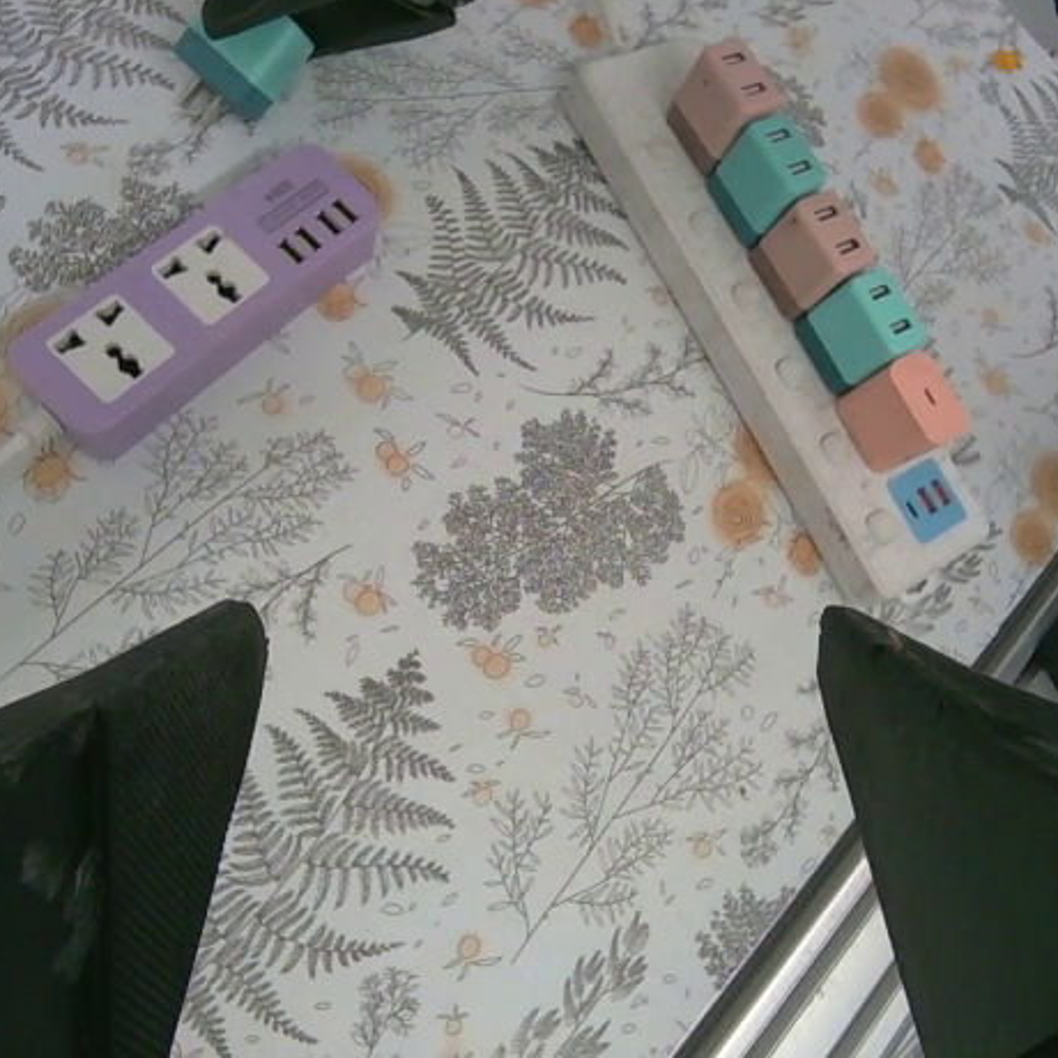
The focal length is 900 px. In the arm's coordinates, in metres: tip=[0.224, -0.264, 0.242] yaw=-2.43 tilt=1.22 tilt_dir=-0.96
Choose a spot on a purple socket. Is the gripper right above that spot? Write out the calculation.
Purple socket: pixel (194, 300)
Spot straight below the gripper: (381, 739)
Error right in the picture ≈ -0.089 m
Error up in the picture ≈ 0.164 m
Picture right, in the arm's axes = (cos(yaw), sin(yaw)) = (cos(-2.43), sin(-2.43)) = (-0.757, -0.653)
Picture up, in the arm's axes = (-sin(yaw), cos(yaw)) = (0.653, -0.757)
Move = error right × picture right + error up × picture up = -0.089 × (-0.757, -0.653) + 0.164 × (0.653, -0.757) = (0.174, -0.066) m
New position = tip + move = (0.224, -0.264) + (0.174, -0.066) = (0.398, -0.330) m
Distance to move = √(0.174² + (-0.066)²) = 0.186 m
Lined up (within 0.02 m)? 0.186 ≥ 0.02, so no
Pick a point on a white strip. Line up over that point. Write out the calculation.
White strip: pixel (718, 323)
Spot straight below the gripper: (381, 739)
Error right in the picture ≈ 0.146 m
Error up in the picture ≈ 0.197 m
Picture right, in the arm's axes = (cos(yaw), sin(yaw)) = (cos(-2.43), sin(-2.43)) = (-0.757, -0.653)
Picture up, in the arm's axes = (-sin(yaw), cos(yaw)) = (0.653, -0.757)
Move = error right × picture right + error up × picture up = 0.146 × (-0.757, -0.653) + 0.197 × (0.653, -0.757) = (0.018, -0.244) m
New position = tip + move = (0.224, -0.264) + (0.018, -0.244) = (0.242, -0.508) m
Distance to move = √(0.018² + (-0.244)²) = 0.245 m
Lined up before the move (within 0.02 m)? 0.245 ≥ 0.02, so no
